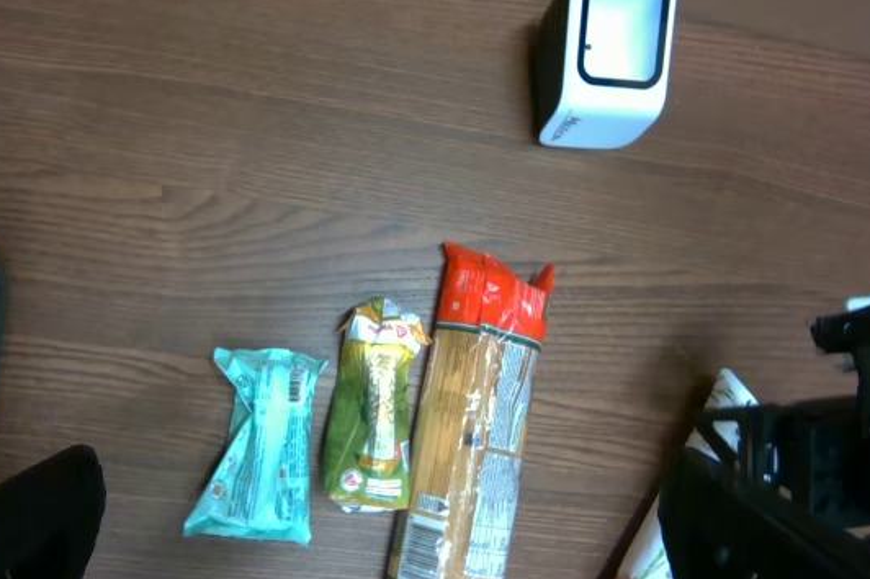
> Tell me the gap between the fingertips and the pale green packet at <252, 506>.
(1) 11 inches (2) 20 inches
1
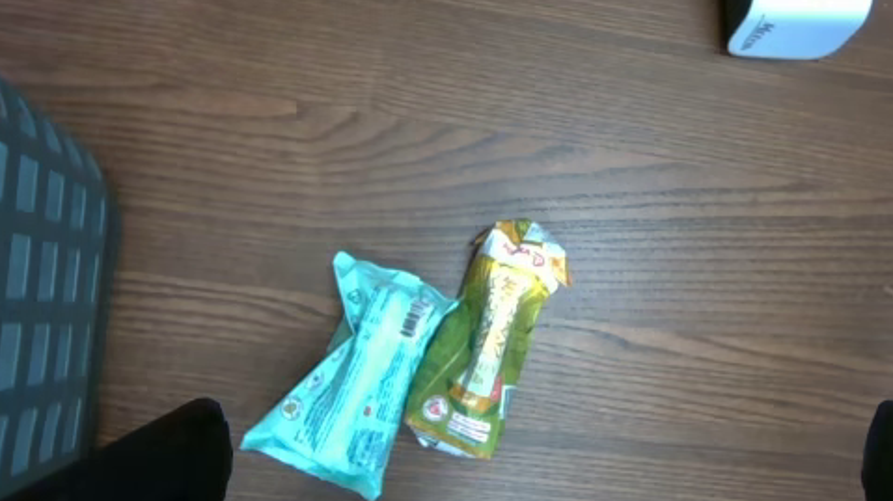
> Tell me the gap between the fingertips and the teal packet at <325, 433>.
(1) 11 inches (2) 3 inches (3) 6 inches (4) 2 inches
1
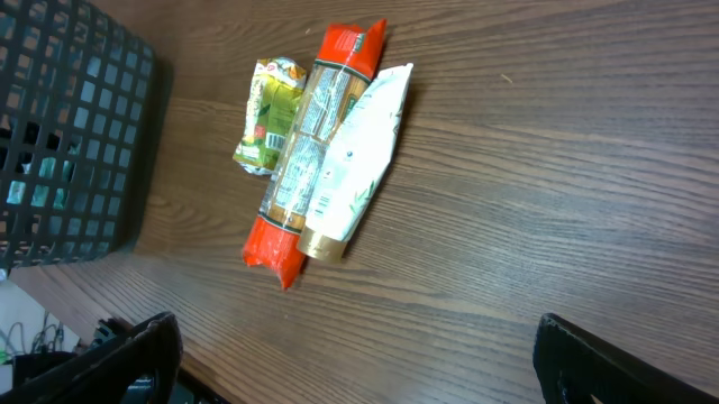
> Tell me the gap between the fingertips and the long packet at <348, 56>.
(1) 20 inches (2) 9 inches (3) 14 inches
3
